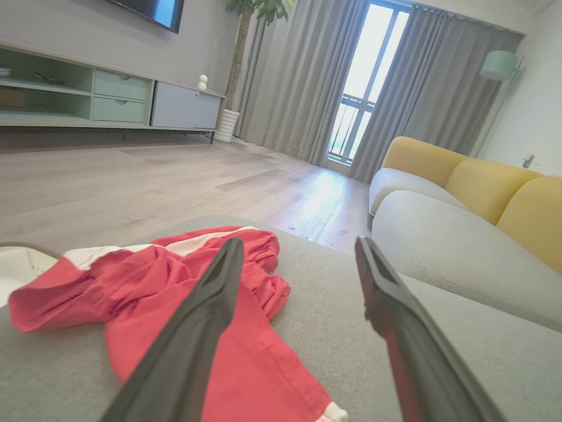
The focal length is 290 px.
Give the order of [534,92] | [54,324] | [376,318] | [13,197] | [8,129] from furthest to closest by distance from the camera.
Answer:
[534,92], [8,129], [13,197], [54,324], [376,318]

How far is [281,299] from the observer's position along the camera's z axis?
0.931ft

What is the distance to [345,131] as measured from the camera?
12.331 feet

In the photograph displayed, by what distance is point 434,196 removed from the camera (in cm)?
169.0

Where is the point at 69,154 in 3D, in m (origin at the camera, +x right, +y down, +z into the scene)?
(-1.171, -0.313, 1.629)

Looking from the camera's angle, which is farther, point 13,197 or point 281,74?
point 281,74

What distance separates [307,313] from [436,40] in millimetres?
3851

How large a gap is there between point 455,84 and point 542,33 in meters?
0.84

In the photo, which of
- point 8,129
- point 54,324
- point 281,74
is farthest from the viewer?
point 281,74

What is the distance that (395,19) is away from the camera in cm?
326.2

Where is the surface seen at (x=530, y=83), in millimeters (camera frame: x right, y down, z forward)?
(2190, -1129, 2364)

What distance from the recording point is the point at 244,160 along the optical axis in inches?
109.40

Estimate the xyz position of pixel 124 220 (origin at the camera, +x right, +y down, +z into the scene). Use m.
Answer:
(-0.605, 0.038, 1.131)

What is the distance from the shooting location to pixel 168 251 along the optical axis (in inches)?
12.62

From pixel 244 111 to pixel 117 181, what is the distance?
276.6 cm

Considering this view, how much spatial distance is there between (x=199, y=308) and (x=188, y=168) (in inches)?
80.15

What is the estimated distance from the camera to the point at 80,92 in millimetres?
1609

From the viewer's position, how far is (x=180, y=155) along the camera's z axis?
226.3 centimetres

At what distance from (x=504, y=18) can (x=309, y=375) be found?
4076 millimetres

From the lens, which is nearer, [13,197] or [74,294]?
[74,294]

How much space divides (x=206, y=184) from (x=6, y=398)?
167.9 cm

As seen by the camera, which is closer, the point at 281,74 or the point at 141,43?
the point at 141,43

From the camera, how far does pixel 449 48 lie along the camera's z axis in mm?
3082
